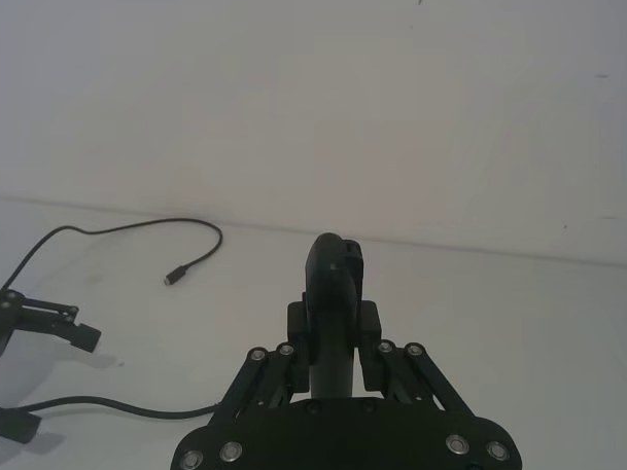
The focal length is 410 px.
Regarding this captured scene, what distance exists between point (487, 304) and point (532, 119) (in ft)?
0.80

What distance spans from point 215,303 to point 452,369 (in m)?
0.26

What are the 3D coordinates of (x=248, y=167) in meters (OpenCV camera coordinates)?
(-0.097, -0.102, 0.610)

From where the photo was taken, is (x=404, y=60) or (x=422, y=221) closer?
(x=404, y=60)

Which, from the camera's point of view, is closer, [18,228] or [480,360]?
[480,360]

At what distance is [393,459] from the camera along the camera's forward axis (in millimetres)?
97

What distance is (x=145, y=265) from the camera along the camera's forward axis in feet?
1.73

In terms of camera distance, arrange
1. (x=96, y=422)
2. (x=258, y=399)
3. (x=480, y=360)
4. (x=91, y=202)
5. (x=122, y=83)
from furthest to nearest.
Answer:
(x=91, y=202)
(x=122, y=83)
(x=480, y=360)
(x=96, y=422)
(x=258, y=399)

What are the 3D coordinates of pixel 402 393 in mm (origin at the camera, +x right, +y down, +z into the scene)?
(29, 52, 133)

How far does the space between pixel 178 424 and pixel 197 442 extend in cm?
26.8

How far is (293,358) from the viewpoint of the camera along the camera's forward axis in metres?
0.15

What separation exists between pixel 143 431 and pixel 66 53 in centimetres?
55.3

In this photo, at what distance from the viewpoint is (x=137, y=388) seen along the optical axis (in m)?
0.36

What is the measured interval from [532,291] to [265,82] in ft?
1.45

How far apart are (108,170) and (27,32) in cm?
22.1

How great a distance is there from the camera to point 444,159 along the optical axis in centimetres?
55.1

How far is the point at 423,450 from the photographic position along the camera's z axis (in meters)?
0.10

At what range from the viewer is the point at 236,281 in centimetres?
50.1

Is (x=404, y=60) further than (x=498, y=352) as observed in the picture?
Yes

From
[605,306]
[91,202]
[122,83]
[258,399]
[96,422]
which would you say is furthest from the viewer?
[91,202]

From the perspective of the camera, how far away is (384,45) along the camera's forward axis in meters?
0.50

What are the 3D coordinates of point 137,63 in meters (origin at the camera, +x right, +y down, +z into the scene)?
(-0.252, -0.247, 0.577)

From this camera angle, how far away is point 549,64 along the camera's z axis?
47.7cm
